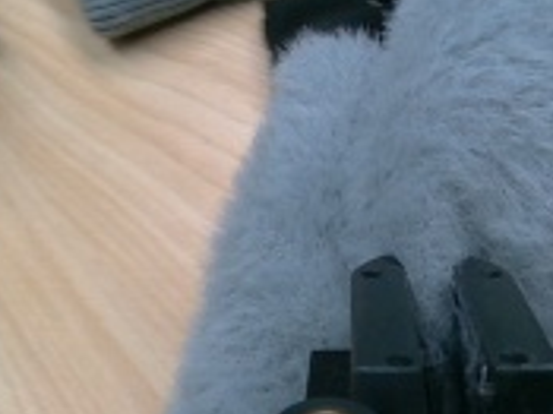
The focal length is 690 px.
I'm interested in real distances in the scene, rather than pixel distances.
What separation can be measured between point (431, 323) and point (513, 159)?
3.0cm

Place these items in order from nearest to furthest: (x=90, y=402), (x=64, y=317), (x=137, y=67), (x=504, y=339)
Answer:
(x=504, y=339), (x=90, y=402), (x=64, y=317), (x=137, y=67)

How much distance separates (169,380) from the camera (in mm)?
222

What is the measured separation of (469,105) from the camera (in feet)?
0.382

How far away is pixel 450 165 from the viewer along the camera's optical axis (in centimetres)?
11.4

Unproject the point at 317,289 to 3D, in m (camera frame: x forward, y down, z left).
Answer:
(0.125, 0.015, -0.008)

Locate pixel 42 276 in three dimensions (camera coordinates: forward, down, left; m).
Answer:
(0.255, 0.025, 0.082)

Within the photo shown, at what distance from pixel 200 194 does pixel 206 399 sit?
0.152 metres

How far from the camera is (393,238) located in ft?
0.382

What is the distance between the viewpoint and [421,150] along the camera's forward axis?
12.0cm

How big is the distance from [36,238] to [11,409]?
2.62 inches

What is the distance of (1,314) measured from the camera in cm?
24.8

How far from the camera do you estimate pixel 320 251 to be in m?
0.133

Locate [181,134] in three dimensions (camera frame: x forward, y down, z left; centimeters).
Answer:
(29.0, -2.9, 3.7)

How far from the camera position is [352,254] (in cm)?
12.4

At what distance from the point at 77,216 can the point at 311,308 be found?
0.168 metres

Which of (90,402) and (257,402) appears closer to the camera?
(257,402)

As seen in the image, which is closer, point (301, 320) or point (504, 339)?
point (504, 339)

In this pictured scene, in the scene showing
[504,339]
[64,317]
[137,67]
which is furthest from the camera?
[137,67]

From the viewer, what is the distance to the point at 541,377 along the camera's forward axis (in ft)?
0.227

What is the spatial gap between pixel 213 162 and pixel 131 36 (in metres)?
0.093

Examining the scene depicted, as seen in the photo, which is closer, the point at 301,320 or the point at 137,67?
the point at 301,320

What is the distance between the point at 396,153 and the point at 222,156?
158 millimetres
